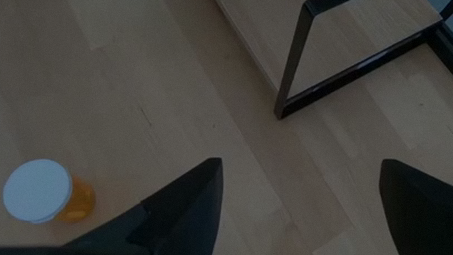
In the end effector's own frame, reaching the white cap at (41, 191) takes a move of 0.17 m left, 0.09 m down and 0.13 m forward.
